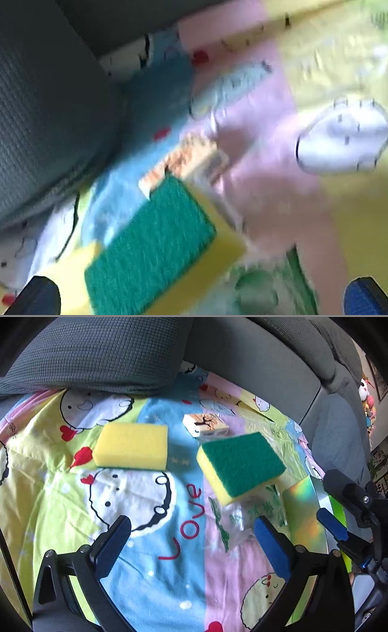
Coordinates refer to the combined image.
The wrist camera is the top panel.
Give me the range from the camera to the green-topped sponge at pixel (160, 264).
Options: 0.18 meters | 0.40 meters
0.18 meters
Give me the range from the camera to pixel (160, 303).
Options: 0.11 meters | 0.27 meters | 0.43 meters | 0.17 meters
0.17 meters
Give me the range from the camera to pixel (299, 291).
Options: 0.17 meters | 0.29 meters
0.17 meters
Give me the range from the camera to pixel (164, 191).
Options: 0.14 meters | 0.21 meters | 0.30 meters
0.21 meters
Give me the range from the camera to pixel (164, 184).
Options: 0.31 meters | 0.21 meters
0.21 meters
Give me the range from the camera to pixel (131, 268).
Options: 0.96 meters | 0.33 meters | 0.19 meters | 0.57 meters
0.19 meters
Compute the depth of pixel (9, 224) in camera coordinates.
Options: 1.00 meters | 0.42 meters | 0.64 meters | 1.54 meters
0.42 meters
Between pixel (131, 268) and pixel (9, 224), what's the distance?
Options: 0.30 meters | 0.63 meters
0.30 meters
